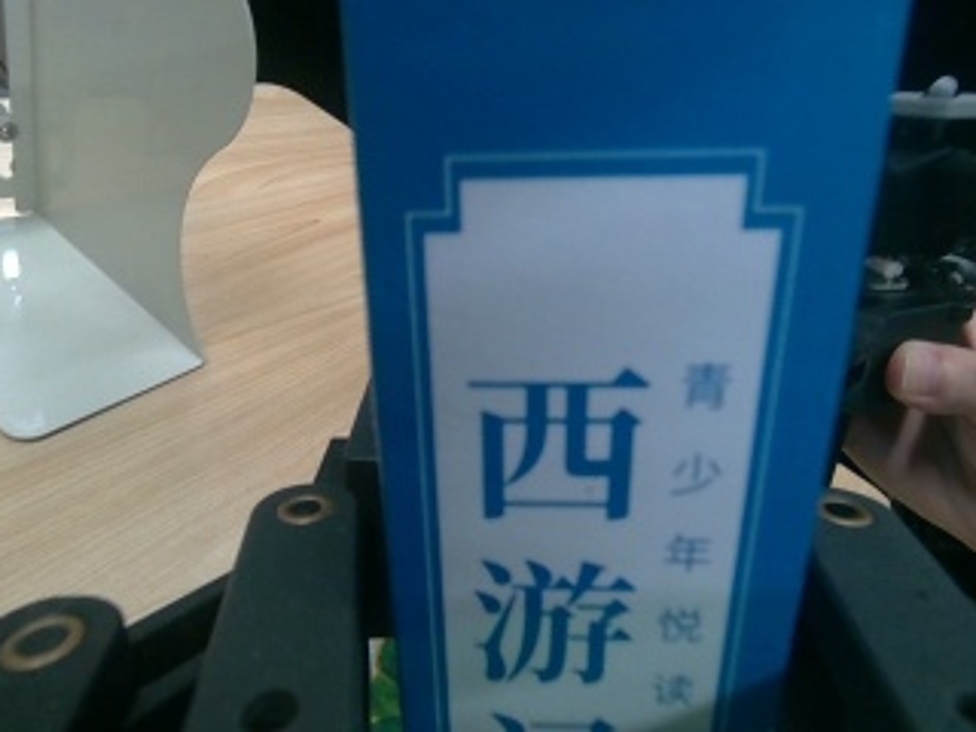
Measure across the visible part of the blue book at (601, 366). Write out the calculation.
Real size ≈ 3.8 cm
Edge pixels: (373, 366), (843, 366)
Size in pixels = 843 − 373 = 470 px
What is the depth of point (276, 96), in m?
0.562
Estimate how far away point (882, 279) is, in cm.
20.6
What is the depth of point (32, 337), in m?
0.284
